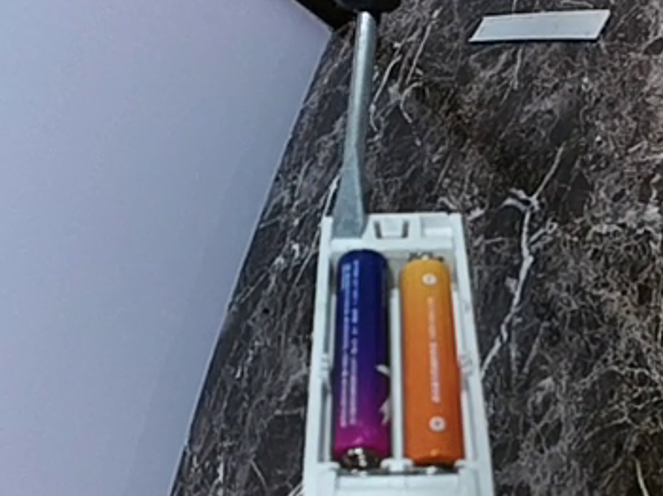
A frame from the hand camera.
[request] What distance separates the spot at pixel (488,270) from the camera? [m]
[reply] 0.40
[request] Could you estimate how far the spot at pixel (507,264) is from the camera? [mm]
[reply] 392
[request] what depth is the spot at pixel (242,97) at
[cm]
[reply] 79
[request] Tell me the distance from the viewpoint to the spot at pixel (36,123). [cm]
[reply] 62
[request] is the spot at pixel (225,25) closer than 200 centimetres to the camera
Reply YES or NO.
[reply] YES
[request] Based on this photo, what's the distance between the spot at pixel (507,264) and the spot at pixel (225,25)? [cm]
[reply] 56
